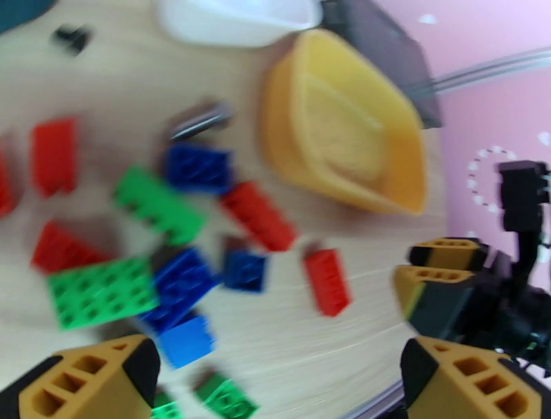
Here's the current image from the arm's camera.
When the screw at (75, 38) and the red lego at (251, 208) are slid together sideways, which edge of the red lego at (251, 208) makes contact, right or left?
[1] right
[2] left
[2]
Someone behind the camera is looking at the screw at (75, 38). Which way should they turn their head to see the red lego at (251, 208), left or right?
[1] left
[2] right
[2]
